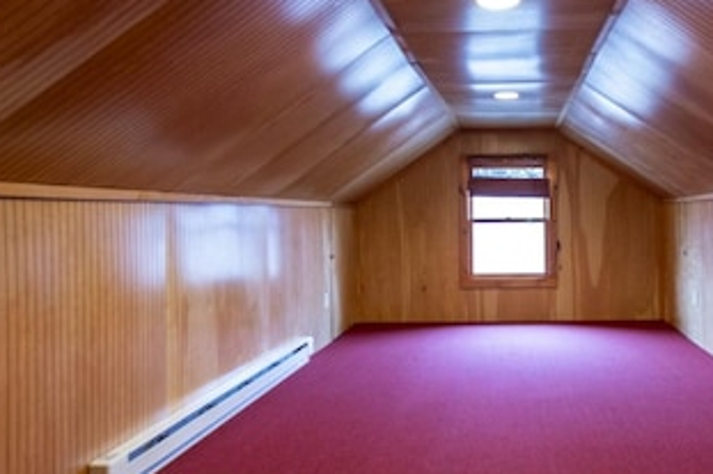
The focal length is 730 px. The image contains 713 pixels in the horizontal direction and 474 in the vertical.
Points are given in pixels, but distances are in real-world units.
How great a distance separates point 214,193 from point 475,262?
3802mm

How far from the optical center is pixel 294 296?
5941 mm

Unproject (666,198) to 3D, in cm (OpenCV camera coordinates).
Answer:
(307, -38, 686)

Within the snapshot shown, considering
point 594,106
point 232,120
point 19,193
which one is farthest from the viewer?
point 594,106

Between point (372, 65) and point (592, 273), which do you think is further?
point (592, 273)

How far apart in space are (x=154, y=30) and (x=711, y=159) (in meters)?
3.50

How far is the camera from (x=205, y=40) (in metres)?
2.57

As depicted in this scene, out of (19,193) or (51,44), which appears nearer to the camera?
(51,44)

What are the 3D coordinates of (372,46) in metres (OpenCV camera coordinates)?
(0.09, -0.95, 3.62)

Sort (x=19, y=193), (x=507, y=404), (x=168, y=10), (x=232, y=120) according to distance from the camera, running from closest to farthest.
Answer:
1. (x=168, y=10)
2. (x=19, y=193)
3. (x=232, y=120)
4. (x=507, y=404)

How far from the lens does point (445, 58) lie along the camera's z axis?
4.07 m

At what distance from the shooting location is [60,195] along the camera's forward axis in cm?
291

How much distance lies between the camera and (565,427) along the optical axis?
3.82 metres

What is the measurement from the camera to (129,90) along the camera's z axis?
2555 millimetres

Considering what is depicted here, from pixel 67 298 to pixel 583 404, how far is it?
2832 mm

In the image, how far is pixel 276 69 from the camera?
10.6 feet

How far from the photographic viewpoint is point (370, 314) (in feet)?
25.4

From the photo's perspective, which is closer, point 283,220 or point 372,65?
point 372,65

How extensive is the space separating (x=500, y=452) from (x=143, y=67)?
232 cm

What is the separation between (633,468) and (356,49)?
2326 millimetres

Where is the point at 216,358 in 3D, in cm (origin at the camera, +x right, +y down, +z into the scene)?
(-78, 69, 448)

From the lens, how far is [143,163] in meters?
3.25

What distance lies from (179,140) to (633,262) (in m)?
5.36
